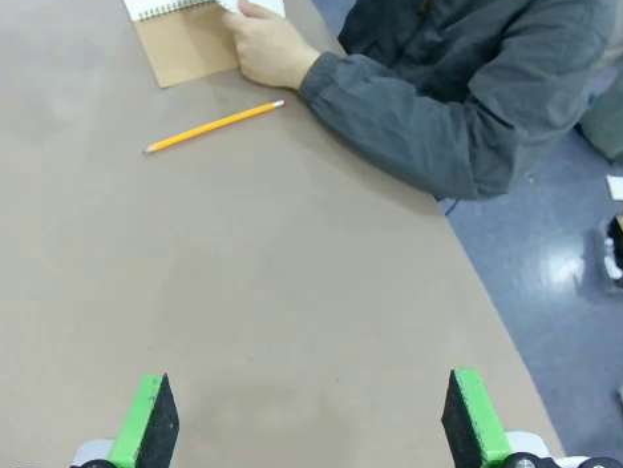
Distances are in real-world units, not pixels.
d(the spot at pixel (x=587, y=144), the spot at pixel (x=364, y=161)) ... 184.4cm
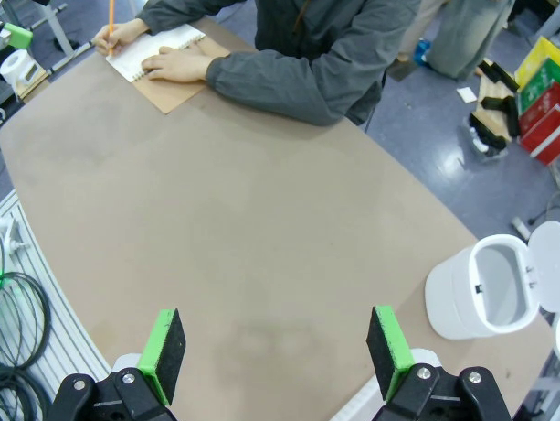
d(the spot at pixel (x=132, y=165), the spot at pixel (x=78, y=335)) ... 37.3cm
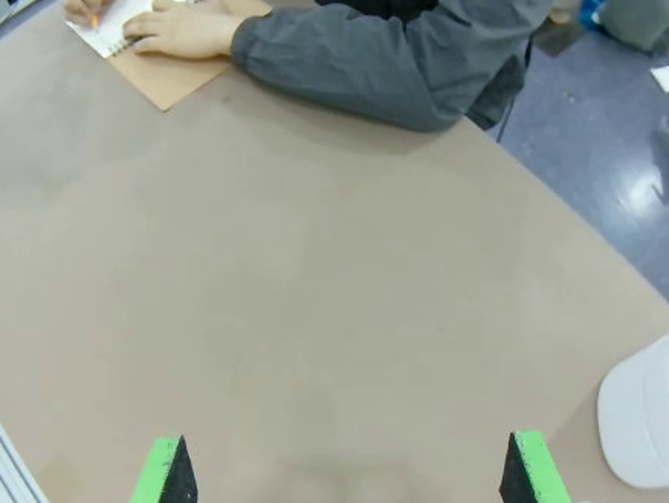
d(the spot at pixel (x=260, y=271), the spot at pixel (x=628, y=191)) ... 152.7cm
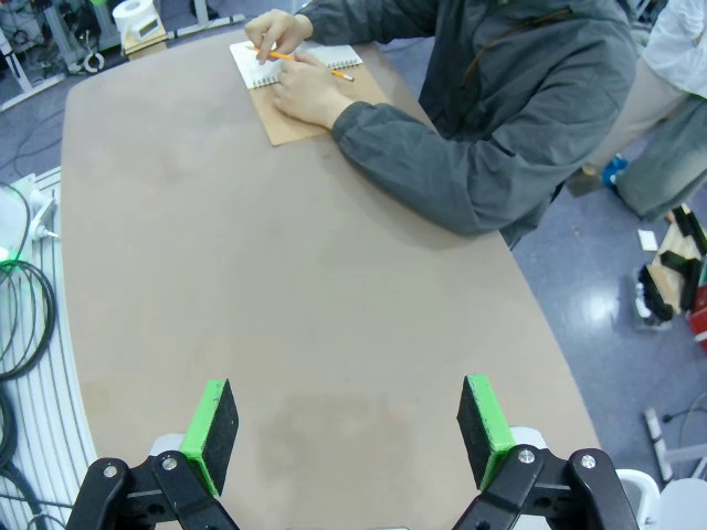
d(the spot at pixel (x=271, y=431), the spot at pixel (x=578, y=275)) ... 160.1cm
